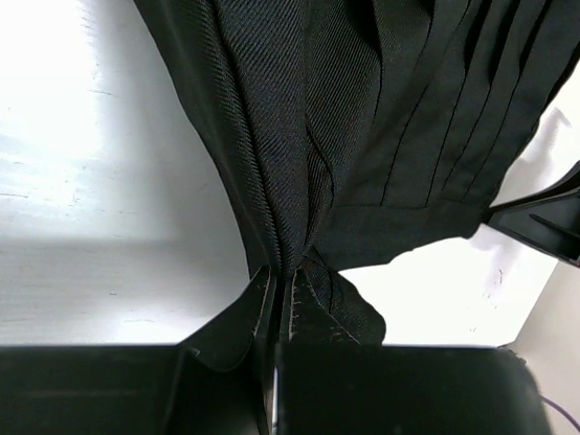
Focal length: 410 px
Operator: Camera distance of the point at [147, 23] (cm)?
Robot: 14.7 cm
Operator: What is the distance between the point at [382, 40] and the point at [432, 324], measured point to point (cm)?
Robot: 34.6 cm
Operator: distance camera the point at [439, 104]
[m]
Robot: 0.289 m
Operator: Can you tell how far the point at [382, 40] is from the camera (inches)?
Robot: 8.0 in
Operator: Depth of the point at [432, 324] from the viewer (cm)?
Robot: 45.5 cm
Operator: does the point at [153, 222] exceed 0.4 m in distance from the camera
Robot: nope
